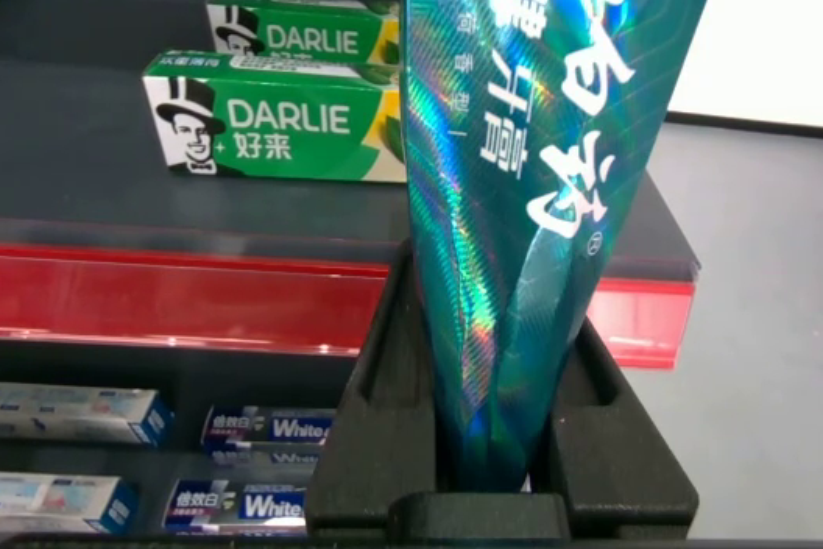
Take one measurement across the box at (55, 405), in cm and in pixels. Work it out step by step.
Real size ≈ 5.9 cm
Edges: (54, 439), (57, 386)
Size in pixels = √((57 − 54)² + (439 − 386)²) = 53 px
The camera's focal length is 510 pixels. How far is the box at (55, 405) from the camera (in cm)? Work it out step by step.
Depth = focal length × real size / size in pixels = 510 × 5.9 / 53 = 56.8 cm
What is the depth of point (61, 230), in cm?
20.5
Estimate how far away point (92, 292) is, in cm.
20.6
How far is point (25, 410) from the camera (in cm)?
56.8
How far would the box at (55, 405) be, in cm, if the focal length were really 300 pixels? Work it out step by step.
Depth = focal length × real size / size in pixels = 300 × 5.9 / 53 = 33.4 cm
